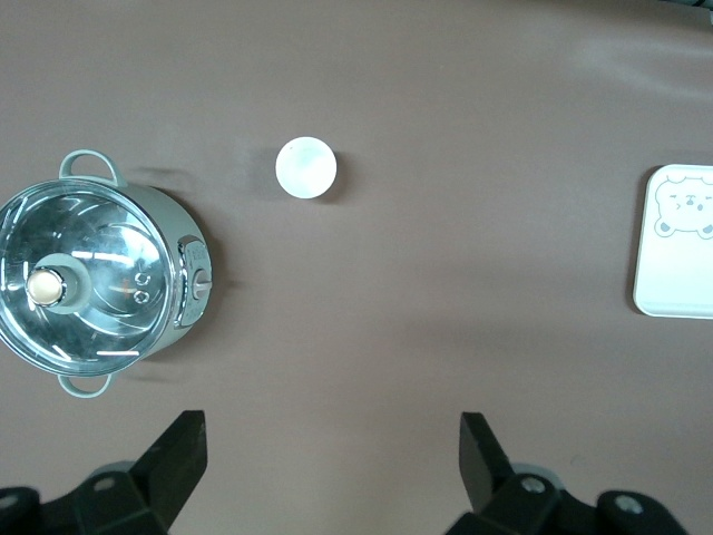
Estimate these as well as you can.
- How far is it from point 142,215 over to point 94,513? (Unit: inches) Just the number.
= 18.6
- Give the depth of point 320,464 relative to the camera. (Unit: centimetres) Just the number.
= 68.2
